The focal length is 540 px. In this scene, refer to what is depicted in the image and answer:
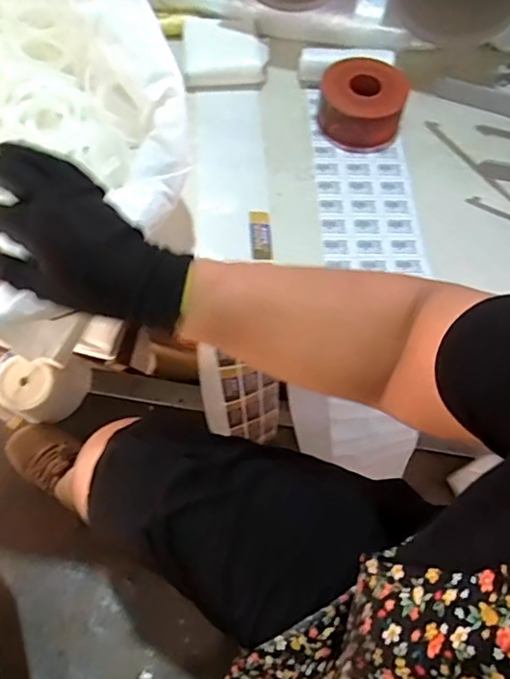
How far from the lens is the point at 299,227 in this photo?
0.573 meters

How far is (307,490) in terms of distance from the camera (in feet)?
1.572

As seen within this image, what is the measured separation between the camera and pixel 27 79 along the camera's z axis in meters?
0.532

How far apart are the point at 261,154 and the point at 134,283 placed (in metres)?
0.319

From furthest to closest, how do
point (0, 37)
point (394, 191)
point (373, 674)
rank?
point (394, 191), point (0, 37), point (373, 674)

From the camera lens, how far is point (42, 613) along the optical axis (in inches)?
31.65

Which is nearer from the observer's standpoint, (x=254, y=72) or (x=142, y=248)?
(x=142, y=248)

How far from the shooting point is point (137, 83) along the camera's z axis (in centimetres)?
47.4

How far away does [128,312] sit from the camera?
1.202 feet

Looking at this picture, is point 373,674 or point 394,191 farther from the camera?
point 394,191

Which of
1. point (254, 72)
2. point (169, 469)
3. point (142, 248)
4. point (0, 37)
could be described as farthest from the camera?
point (254, 72)

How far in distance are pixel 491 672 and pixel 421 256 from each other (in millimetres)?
409

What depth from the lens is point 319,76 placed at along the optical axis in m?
0.665

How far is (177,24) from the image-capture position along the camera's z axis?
0.679 meters

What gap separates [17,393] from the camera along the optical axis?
2.787 ft

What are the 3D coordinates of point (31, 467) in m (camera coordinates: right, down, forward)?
(-0.344, 0.197, 0.830)

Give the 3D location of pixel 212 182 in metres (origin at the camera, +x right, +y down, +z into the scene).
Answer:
(-0.046, -0.170, 0.585)

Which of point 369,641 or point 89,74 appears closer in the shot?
point 369,641

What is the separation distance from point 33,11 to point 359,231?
38.9 cm

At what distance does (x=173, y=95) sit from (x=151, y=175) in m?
0.070

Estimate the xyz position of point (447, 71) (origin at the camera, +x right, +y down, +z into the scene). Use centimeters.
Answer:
(25.9, -36.0, 72.6)

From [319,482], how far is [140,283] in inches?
9.82

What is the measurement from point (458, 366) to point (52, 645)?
2.508ft
